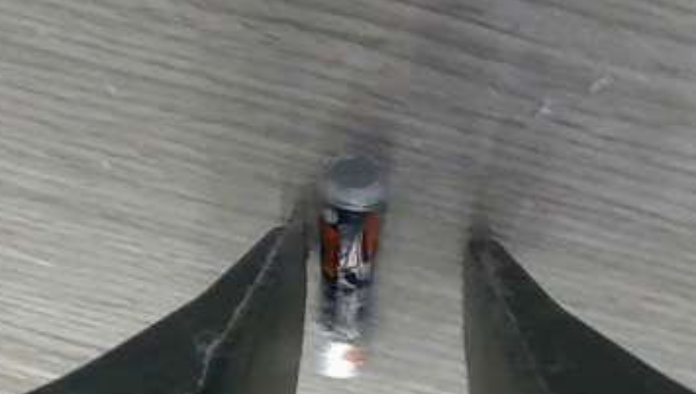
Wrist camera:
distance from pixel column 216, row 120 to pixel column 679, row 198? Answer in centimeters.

roughly 7.8 cm

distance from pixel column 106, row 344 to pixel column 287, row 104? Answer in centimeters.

roughly 6.8 cm

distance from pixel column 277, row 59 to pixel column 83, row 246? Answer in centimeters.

roughly 5.5 cm

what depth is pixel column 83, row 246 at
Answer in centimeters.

Depth: 16.1 cm.

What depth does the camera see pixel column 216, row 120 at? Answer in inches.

Its depth is about 5.6 in.

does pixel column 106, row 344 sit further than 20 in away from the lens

Nope.

